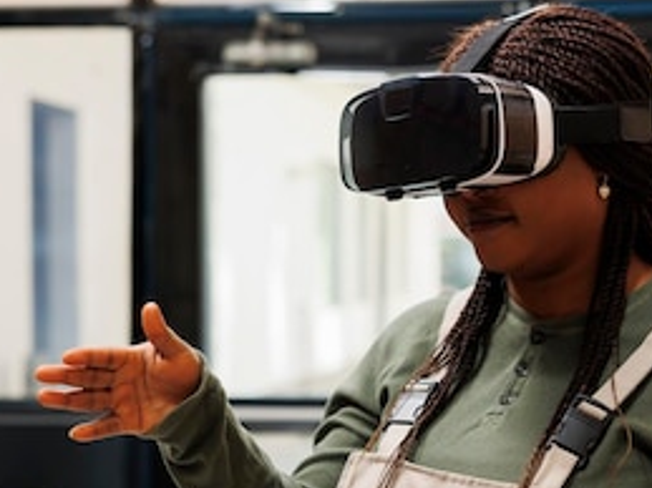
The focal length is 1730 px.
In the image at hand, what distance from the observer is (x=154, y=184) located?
381cm

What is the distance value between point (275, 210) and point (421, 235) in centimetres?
33

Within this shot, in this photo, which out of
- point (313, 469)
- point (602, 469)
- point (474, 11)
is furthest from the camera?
point (474, 11)

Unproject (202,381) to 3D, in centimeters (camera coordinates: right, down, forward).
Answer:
(-12, 13, 166)

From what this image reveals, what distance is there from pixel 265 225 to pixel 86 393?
2205mm

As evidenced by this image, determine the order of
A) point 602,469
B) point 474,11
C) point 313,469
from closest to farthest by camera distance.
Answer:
1. point 602,469
2. point 313,469
3. point 474,11

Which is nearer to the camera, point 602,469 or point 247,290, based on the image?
point 602,469

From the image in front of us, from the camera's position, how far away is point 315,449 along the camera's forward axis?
6.18 ft

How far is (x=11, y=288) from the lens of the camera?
3857 mm

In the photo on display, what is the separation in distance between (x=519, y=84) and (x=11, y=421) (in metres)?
2.47

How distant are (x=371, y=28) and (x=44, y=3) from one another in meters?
0.72

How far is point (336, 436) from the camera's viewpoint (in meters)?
1.85

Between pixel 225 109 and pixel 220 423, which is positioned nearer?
pixel 220 423

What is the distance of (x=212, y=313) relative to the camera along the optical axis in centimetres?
382

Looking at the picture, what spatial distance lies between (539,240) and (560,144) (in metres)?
0.10

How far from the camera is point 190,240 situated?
381cm

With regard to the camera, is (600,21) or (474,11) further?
(474,11)

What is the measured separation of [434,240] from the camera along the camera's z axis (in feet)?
12.3

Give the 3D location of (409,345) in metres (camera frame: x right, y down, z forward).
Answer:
(0.09, 0.11, 1.84)

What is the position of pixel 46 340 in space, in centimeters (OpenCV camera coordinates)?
(-62, 22, 385)

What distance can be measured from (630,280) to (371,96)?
305 mm

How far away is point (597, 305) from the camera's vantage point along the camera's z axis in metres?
1.63

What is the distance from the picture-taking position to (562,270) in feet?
5.39
